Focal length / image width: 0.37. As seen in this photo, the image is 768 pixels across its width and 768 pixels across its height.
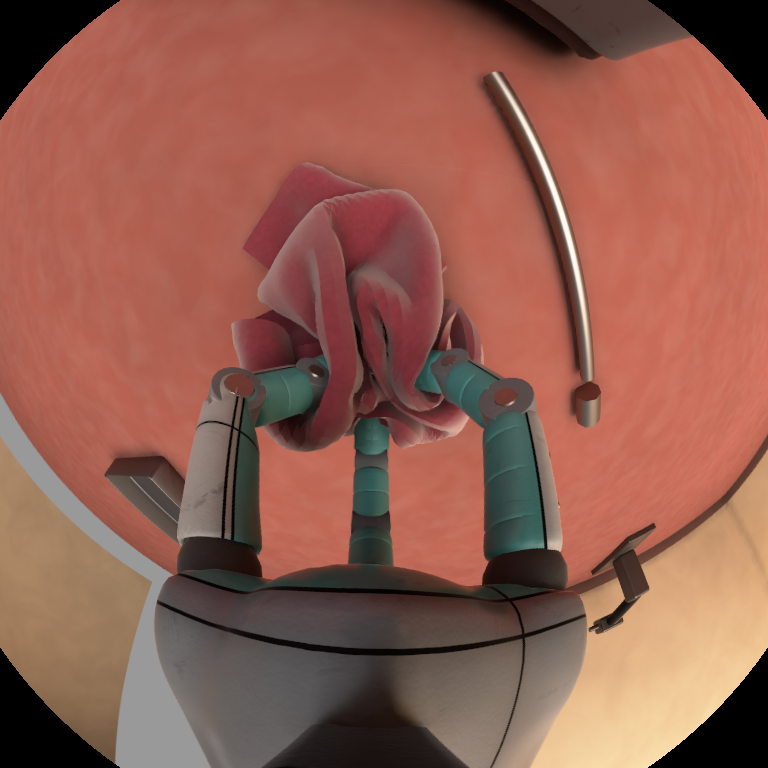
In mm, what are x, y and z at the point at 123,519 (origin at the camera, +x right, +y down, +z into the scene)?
(-813, 423, 531)

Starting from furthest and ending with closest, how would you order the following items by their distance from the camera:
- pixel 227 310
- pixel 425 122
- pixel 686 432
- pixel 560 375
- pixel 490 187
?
pixel 686 432 → pixel 560 375 → pixel 227 310 → pixel 490 187 → pixel 425 122

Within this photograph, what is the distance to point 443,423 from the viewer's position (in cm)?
13.4

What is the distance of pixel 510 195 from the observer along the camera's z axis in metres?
0.15

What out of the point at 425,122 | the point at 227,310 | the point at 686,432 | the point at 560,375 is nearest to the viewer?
the point at 425,122

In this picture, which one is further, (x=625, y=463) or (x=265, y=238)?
(x=625, y=463)

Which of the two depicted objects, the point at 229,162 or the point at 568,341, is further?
the point at 568,341

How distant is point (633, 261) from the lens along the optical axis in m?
0.17

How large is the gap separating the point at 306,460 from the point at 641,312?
15.79 inches

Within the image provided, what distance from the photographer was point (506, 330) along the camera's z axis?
21.5 centimetres

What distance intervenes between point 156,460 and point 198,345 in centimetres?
23.4

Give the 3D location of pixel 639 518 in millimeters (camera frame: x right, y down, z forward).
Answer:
(733, 386, 499)

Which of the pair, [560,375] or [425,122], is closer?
[425,122]

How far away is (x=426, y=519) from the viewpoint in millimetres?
378

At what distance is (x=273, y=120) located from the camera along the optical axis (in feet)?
0.40

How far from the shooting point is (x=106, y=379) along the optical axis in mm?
242

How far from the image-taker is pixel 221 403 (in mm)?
67

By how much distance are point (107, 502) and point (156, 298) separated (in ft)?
2.58

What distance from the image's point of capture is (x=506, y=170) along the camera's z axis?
0.472 feet

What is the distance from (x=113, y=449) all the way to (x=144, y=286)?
1.180ft

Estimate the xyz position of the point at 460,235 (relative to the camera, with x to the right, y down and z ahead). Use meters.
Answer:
(0.054, -0.105, 0.174)

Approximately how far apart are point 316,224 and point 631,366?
0.34 meters
